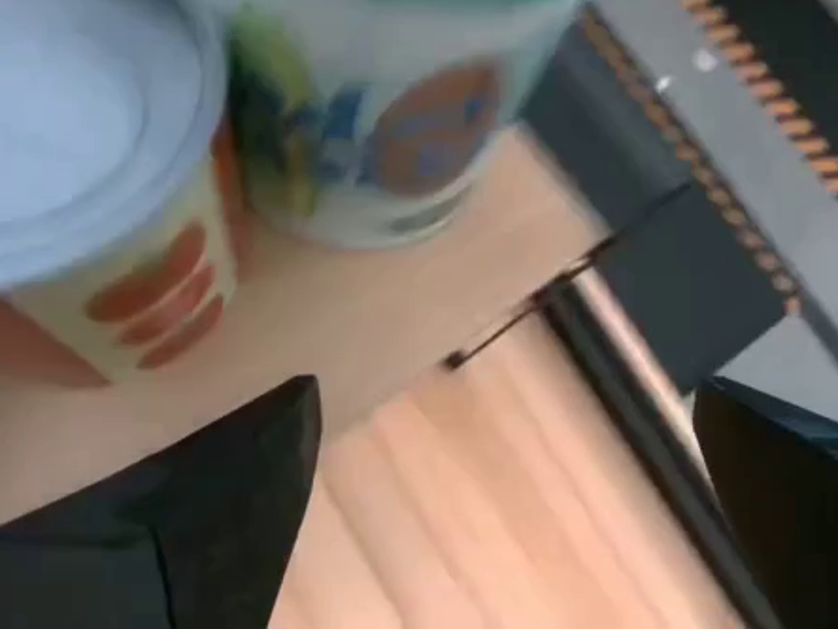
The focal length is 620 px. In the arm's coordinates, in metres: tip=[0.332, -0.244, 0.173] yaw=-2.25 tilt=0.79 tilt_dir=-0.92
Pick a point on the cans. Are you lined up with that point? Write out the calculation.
Cans: at (31, 138)
Where the gripper would land, going straight down: (385, 489)
Gap right in the image ≈ -0.078 m
Gap up in the image ≈ 0.028 m
Image right, in the arm's axes = (cos(yaw), sin(yaw)) = (cos(-2.25), sin(-2.25)) = (-0.628, -0.778)
Image up, in the arm's axes = (-sin(yaw), cos(yaw)) = (0.778, -0.628)
Move = gap right × image right + gap up × image up = -0.078 × (-0.628, -0.778) + 0.028 × (0.778, -0.628) = (0.071, 0.043) m
Target = tip + move = (0.332, -0.244) + (0.071, 0.043) = (0.403, -0.201) m
Length of the move = √(0.071² + 0.043²) = 0.083 m
Lined up (within 0.02 m)? 0.083 ≥ 0.02, so no
